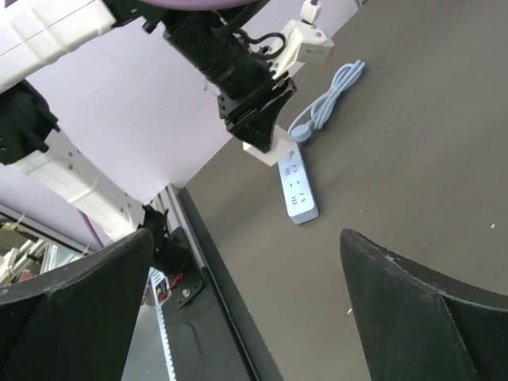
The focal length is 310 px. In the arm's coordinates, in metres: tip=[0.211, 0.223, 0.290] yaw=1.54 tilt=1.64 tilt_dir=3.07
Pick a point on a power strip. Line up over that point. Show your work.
Power strip: at (300, 202)
Where the gripper would land: (402, 370)
Gap right in the picture: about -0.069 m
Gap up in the picture: about 0.242 m
Picture right, in the arm's axes = (cos(yaw), sin(yaw)) = (cos(1.54), sin(1.54)) = (0.031, 1.000)
Picture up, in the arm's axes = (-sin(yaw), cos(yaw)) = (-1.000, 0.031)
Move = gap right * picture right + gap up * picture up = -0.069 * (0.031, 1.000) + 0.242 * (-1.000, 0.031) = (-0.244, -0.061) m
Goal = tip + move = (0.211, 0.223) + (-0.244, -0.061) = (-0.033, 0.162) m
Length of the move = sqrt((-0.244)^2 + (-0.061)^2) = 0.252 m
Lined up before moving (within 0.02 m)? 0.252 >= 0.02, so no
